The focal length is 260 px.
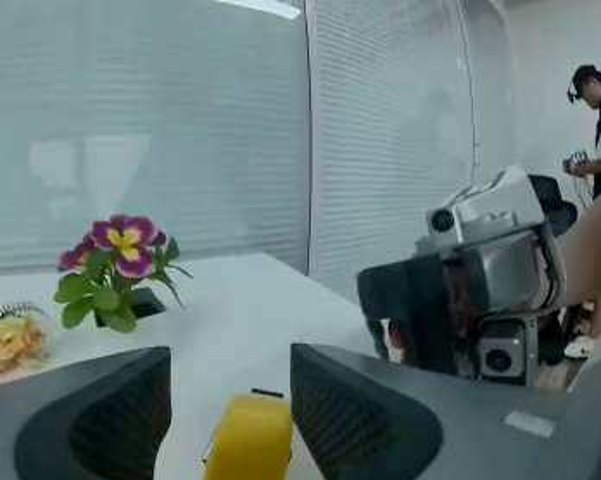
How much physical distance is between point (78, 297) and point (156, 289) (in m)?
0.25

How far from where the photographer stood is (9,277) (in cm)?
31.6

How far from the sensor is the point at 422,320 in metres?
0.17

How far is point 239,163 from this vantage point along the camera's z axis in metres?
0.57

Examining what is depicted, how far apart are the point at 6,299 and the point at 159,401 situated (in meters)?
0.45

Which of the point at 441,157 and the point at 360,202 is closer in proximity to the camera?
the point at 360,202

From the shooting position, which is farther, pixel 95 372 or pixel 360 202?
pixel 360 202

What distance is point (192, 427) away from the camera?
17.0cm

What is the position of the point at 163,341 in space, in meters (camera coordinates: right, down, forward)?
(-0.154, 0.122, 0.266)

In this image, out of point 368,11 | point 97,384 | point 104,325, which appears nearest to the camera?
point 97,384

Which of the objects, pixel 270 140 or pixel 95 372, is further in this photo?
pixel 270 140

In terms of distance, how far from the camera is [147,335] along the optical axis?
26.8 cm

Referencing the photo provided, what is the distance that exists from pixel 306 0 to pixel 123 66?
538mm

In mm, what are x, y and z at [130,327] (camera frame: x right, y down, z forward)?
(-123, 69, 163)

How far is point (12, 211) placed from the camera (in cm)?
31.1

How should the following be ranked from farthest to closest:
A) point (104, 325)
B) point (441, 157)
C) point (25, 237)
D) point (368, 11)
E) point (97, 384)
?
1. point (441, 157)
2. point (368, 11)
3. point (25, 237)
4. point (104, 325)
5. point (97, 384)

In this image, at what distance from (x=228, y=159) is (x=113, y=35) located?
37.7cm

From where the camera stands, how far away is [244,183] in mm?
593

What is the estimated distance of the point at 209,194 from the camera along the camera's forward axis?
1.808 feet

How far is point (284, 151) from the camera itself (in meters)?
0.63

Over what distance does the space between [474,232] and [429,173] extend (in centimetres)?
97.0

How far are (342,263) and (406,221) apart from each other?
0.34 metres

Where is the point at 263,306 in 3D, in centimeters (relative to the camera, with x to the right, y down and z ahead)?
(-5.3, 10.0, 38.2)
